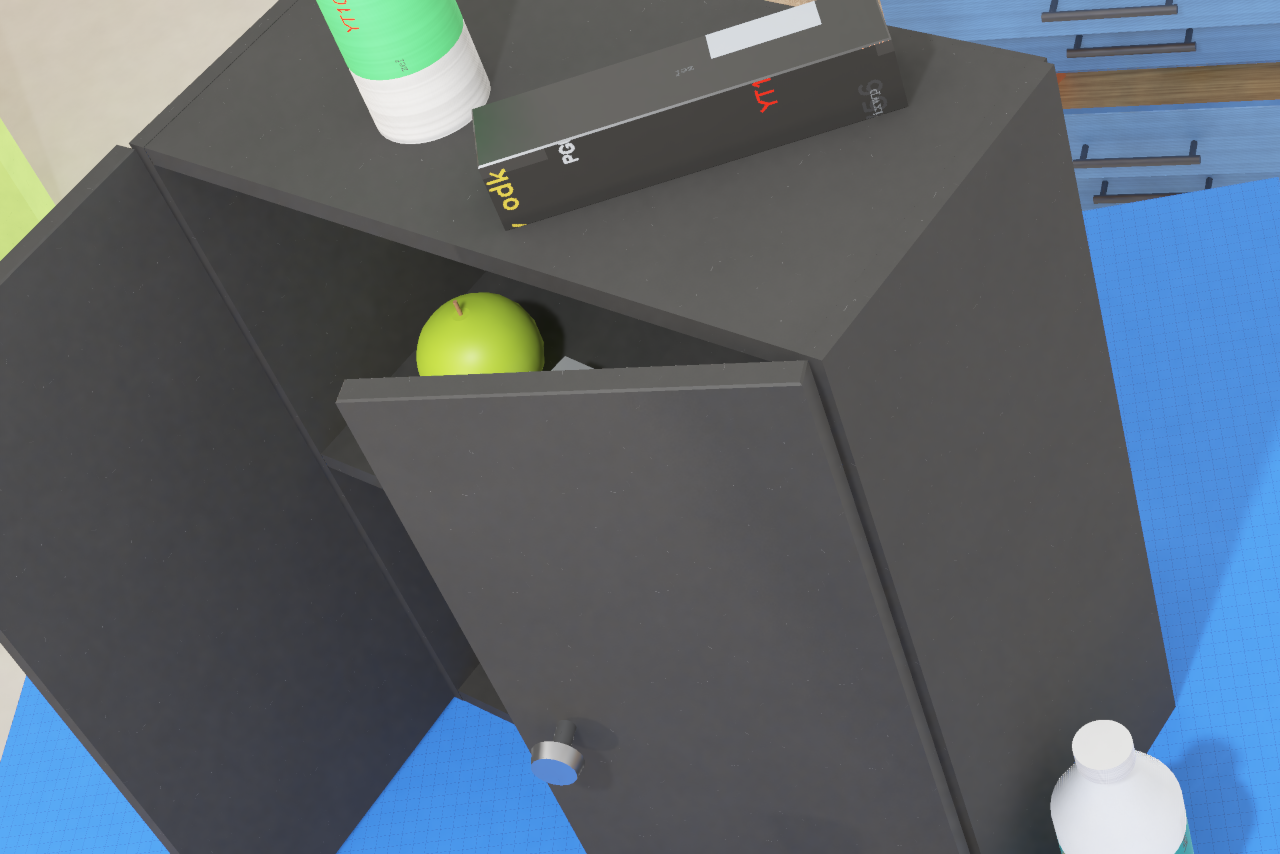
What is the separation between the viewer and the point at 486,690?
145.7cm

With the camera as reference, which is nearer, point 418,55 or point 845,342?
point 845,342

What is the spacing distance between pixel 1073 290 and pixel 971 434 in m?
0.10

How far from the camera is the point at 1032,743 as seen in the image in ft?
3.81

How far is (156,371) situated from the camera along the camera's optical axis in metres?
1.18

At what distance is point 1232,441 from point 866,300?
24.10 inches

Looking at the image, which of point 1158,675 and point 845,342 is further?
point 1158,675

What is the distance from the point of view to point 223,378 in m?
1.23

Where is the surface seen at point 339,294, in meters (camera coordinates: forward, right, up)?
(1.272, -0.174, 0.077)

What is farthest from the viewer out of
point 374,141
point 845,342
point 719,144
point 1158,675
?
point 1158,675

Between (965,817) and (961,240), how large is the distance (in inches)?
13.10

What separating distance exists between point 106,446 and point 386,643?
0.29 meters

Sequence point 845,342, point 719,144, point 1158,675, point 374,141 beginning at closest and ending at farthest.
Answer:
point 845,342, point 719,144, point 374,141, point 1158,675

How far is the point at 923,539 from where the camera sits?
998mm

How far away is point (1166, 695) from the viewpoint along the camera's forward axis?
1294mm

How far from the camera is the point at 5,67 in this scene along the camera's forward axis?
379.7 centimetres

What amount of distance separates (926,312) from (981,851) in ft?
1.13

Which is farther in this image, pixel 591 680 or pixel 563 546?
pixel 591 680

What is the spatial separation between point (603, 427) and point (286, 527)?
0.42 m

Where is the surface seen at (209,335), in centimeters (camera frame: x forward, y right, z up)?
(120.9, -23.7, 5.0)

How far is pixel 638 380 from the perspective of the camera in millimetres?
909

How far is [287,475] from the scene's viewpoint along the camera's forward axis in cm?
128.7

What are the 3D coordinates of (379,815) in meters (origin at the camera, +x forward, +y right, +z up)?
(1.426, -0.169, -0.252)
